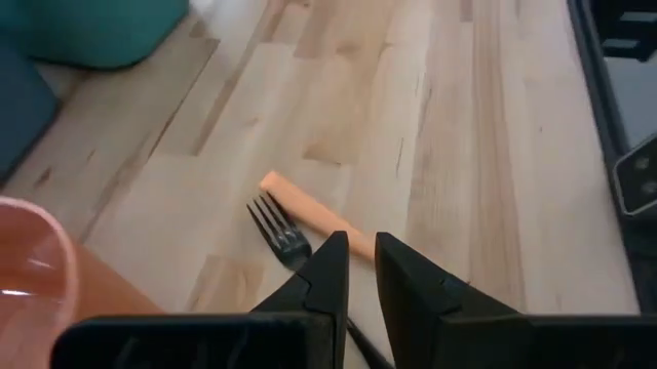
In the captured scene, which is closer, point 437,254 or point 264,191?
point 437,254

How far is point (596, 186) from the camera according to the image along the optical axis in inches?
9.73

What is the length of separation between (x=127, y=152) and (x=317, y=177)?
0.17 meters

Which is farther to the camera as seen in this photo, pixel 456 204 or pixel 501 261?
pixel 456 204

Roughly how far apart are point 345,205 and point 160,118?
0.20 m

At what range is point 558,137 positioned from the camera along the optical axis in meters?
0.27

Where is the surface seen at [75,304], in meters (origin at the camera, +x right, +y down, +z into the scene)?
(-0.085, 0.039, 0.109)

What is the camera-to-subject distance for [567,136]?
0.27m

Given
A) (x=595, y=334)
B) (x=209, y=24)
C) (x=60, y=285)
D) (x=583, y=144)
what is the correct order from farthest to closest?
(x=209, y=24)
(x=583, y=144)
(x=60, y=285)
(x=595, y=334)

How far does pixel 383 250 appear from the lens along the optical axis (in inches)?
3.60

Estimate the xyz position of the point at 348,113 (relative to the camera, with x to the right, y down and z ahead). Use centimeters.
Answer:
(1.5, -6.7, 29.9)

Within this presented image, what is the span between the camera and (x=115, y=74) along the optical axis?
34.5 cm

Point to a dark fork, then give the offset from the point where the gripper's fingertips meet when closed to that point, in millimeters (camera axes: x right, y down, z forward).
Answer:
[279, 230], offset (-47, 11, 129)

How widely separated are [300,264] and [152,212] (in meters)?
0.13

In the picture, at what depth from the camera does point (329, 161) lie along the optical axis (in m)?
0.27

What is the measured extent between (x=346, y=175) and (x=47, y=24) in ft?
0.97

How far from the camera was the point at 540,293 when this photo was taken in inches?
8.28

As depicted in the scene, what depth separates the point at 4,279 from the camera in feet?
0.71
